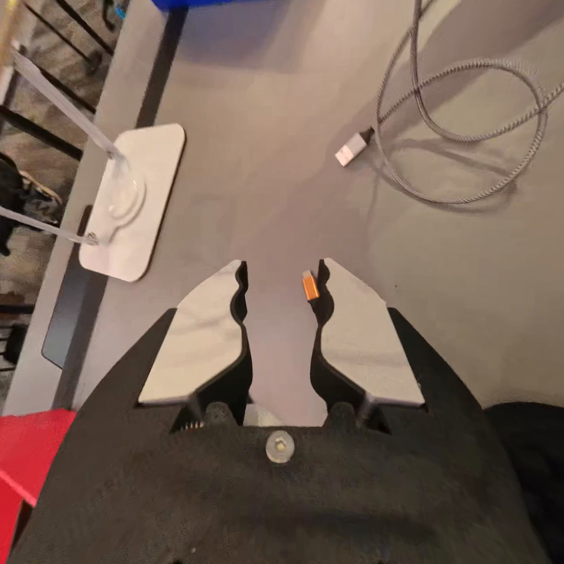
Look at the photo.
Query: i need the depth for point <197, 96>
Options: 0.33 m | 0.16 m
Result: 0.33 m
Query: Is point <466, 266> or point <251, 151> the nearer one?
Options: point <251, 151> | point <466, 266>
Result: point <466, 266>
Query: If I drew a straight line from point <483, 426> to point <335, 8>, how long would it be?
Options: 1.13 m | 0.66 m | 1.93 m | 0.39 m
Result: 0.39 m
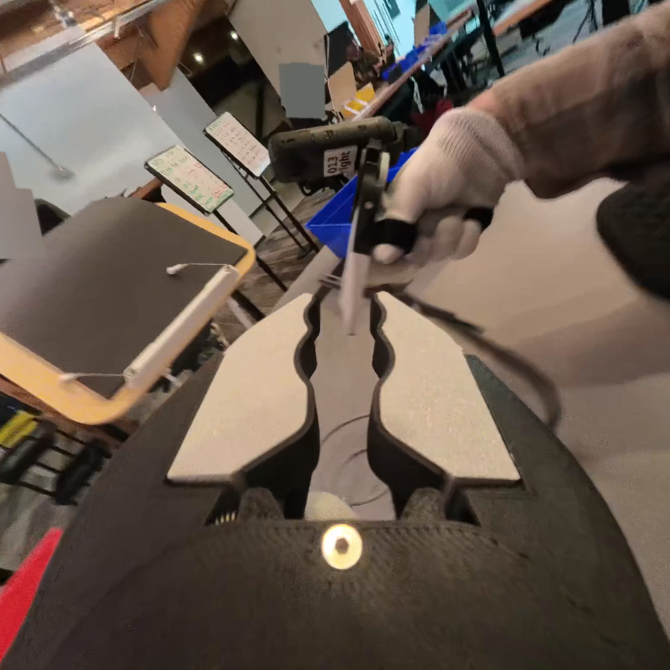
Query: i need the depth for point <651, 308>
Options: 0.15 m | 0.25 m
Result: 0.25 m
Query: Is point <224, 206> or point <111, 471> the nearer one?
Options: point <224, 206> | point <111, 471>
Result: point <111, 471>
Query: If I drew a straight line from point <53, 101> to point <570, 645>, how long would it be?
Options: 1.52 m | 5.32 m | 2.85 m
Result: 5.32 m
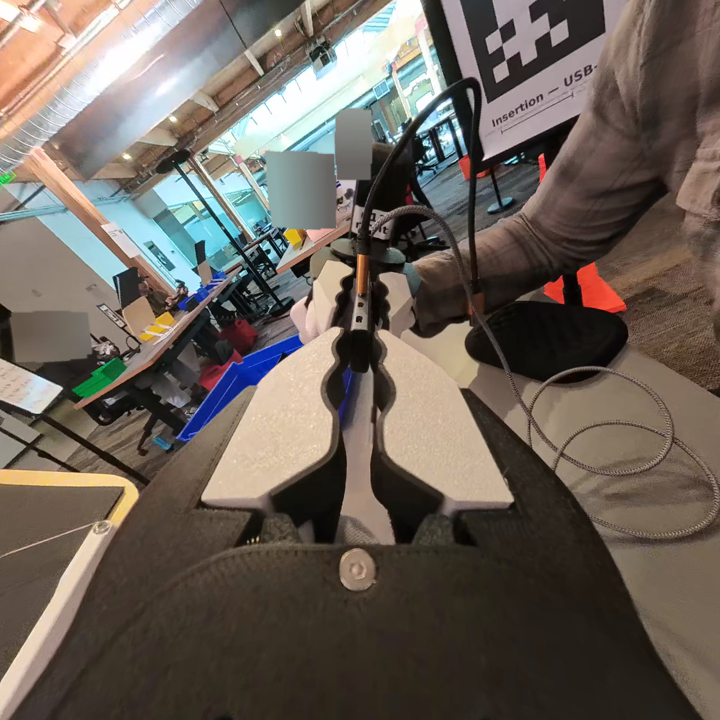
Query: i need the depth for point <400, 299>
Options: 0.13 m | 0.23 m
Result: 0.23 m
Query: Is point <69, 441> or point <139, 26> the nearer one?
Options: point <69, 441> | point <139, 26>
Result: point <139, 26>
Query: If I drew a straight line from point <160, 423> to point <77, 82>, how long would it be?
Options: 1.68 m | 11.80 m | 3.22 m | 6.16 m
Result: 3.22 m
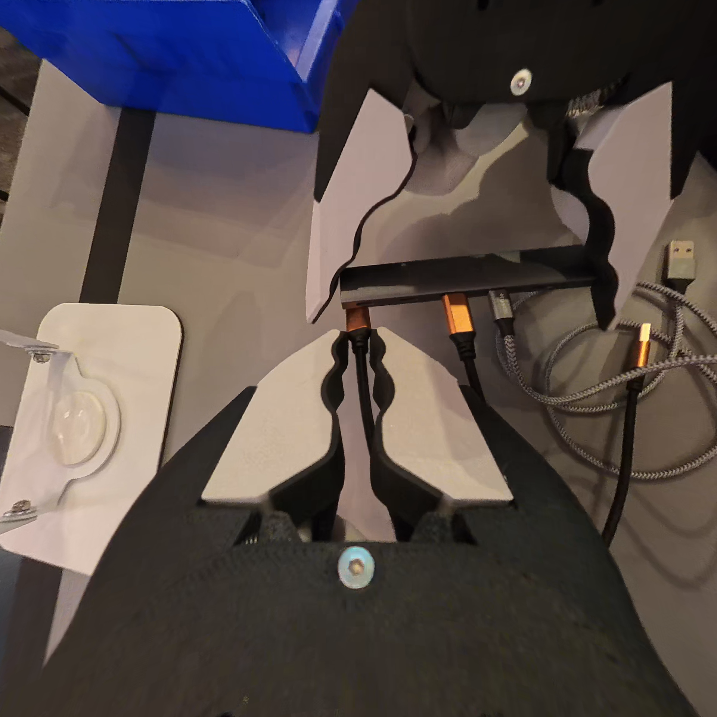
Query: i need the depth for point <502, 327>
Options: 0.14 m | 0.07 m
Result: 0.14 m
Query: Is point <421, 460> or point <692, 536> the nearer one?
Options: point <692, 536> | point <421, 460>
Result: point <421, 460>
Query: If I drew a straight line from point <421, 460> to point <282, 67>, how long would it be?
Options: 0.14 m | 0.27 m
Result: 0.27 m
